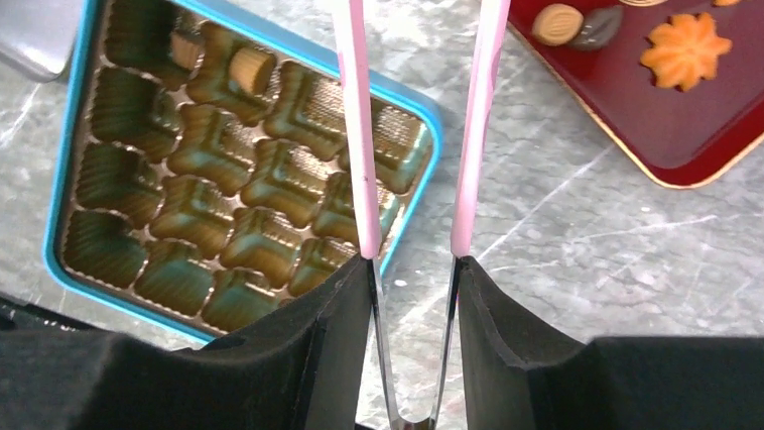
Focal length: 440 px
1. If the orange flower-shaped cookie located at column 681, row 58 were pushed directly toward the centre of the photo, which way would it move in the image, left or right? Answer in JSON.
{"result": "left"}
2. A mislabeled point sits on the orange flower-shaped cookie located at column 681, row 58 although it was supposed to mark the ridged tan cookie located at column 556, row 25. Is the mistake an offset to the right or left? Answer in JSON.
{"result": "right"}
